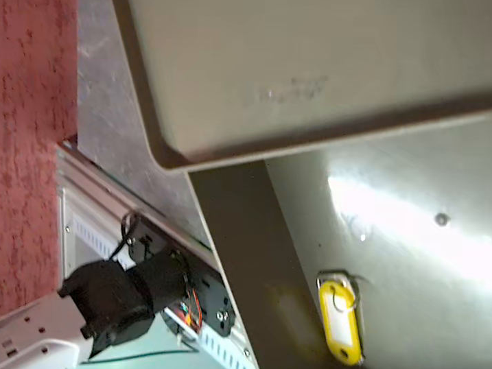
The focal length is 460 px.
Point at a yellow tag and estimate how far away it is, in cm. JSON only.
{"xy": [339, 302], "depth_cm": 25.8}
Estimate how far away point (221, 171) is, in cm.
24.5
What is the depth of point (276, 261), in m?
0.262
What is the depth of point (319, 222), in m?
0.257
